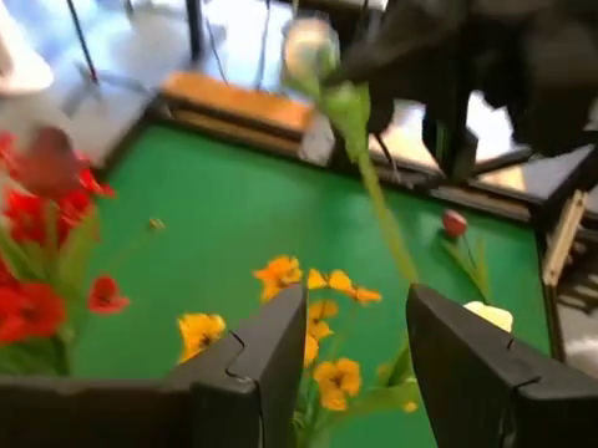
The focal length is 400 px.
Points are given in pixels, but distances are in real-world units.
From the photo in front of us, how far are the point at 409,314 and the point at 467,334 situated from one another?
0.027 m

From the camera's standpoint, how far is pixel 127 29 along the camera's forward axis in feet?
7.992

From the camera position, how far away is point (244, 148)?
2.407ft

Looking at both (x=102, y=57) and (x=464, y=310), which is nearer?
(x=464, y=310)

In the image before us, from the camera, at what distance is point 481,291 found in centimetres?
61.2

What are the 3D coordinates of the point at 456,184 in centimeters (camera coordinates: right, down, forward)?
(29.0, -7.2, 73.1)

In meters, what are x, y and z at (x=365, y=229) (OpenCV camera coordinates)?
(0.110, 0.009, 0.658)

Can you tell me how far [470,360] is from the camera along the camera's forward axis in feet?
0.208

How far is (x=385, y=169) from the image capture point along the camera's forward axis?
0.717m

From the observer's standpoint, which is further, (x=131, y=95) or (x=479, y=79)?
(x=131, y=95)

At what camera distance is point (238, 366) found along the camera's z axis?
62mm

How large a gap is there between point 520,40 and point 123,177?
1.974 ft

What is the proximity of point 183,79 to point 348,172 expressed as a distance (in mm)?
387

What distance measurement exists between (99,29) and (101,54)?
10.17 inches

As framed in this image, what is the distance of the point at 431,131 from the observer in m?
0.281

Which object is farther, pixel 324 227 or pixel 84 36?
pixel 84 36

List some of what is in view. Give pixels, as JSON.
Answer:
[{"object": "white bud", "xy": [309, 45]}]

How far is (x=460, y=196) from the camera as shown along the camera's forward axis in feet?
2.362
